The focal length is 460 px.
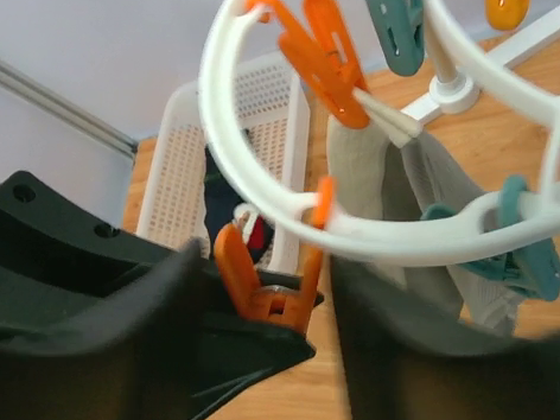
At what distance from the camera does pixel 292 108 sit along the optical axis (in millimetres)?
624

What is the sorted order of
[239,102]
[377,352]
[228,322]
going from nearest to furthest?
[377,352] → [228,322] → [239,102]

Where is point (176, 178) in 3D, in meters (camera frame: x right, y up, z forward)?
(-0.171, 0.052, 0.753)

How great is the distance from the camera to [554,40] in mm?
560

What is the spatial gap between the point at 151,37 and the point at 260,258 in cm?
37.7

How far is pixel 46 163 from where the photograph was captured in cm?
85.1

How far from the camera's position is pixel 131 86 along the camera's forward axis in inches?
31.96

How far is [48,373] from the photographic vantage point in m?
0.051

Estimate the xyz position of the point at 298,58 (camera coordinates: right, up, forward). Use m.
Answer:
(0.006, 0.052, 0.157)

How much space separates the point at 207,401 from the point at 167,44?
0.651m

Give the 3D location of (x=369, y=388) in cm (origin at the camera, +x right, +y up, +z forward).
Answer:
(1.9, -3.8, 10.0)

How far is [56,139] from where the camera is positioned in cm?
87.5

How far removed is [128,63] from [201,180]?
0.760ft

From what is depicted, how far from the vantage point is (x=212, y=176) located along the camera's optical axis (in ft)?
2.498

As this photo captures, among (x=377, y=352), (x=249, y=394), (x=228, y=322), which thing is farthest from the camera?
(x=249, y=394)

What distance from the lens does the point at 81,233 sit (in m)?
0.163

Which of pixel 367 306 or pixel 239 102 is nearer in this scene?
pixel 367 306

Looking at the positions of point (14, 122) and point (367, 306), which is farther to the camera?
point (14, 122)

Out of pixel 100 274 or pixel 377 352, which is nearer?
pixel 377 352

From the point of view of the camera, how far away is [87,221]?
0.551 feet

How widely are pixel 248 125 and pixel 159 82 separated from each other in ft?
0.576

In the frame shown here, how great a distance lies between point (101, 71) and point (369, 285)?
79.6 centimetres

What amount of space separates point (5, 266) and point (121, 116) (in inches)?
32.27
